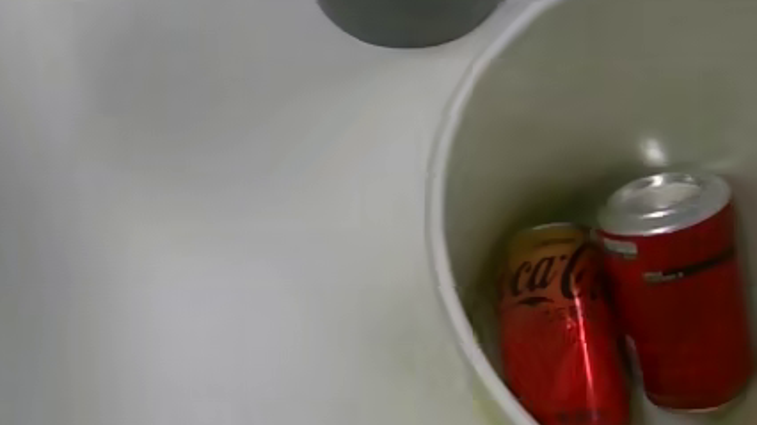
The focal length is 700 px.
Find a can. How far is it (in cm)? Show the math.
Pixel: (679, 294)
Endpoints: (654, 174), (710, 409)
Apparent size = √((710 − 654)² + (409 − 174)²) = 242 px
Actual size ≈ 13.2 cm
Depth = focal length × actual size / apparent size = 700 × 13.2 / 242 = 38.2 cm
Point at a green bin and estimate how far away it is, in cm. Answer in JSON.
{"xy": [509, 100], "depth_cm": 27.5}
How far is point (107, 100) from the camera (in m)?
0.537
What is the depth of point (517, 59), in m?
0.255
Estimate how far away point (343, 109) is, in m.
0.510
